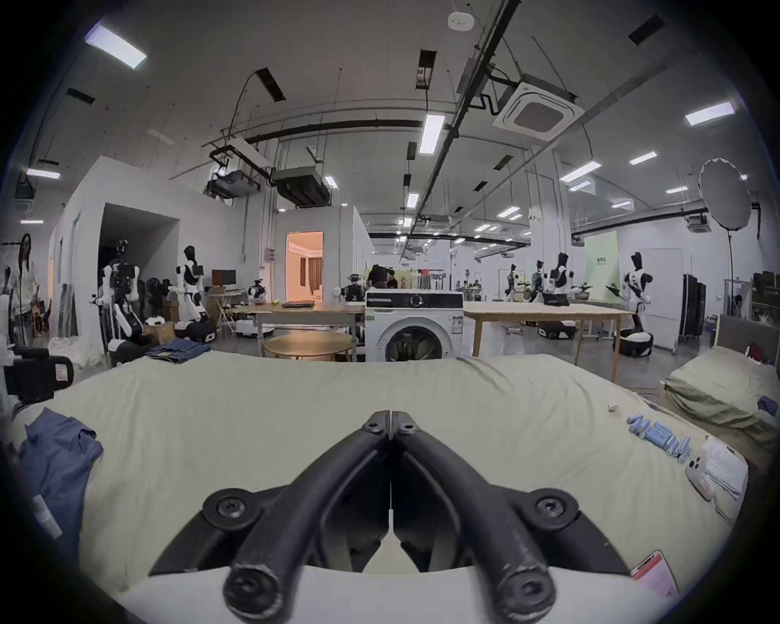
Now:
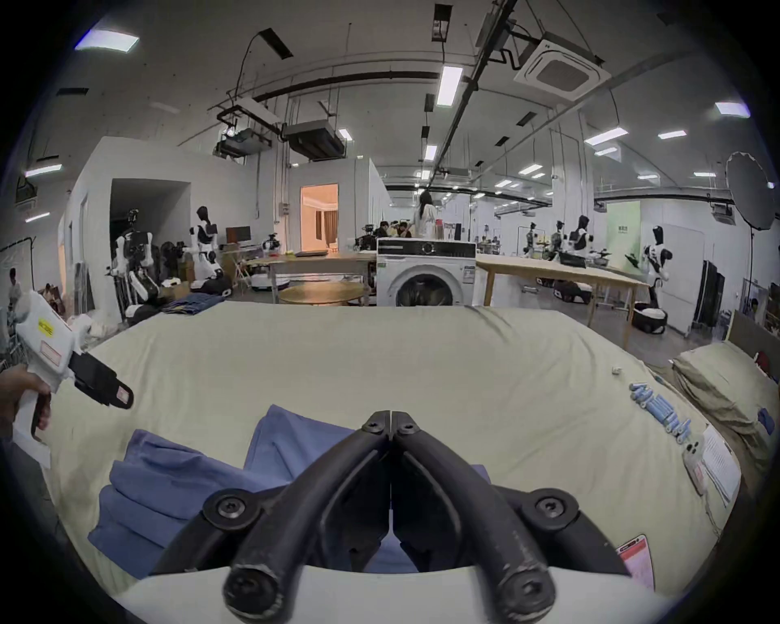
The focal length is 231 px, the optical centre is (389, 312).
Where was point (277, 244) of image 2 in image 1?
[262, 290]
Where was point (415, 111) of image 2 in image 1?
[398, 159]
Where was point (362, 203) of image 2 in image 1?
[347, 251]
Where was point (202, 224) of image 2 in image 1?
[189, 264]
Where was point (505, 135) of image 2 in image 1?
[483, 180]
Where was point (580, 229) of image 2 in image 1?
[560, 267]
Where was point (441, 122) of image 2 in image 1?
[423, 169]
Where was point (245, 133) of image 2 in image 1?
[235, 175]
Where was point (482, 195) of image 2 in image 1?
[461, 240]
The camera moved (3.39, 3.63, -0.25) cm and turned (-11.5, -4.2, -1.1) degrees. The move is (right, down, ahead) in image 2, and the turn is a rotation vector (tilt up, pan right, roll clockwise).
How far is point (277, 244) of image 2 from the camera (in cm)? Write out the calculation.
Match in image 1: (262, 290)
Lens distortion: too large to triangulate
Estimated depth ≈ 349.0 cm
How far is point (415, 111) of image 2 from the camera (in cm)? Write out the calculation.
Match in image 1: (398, 159)
Lens distortion: too large to triangulate
Estimated depth ≈ 550.5 cm
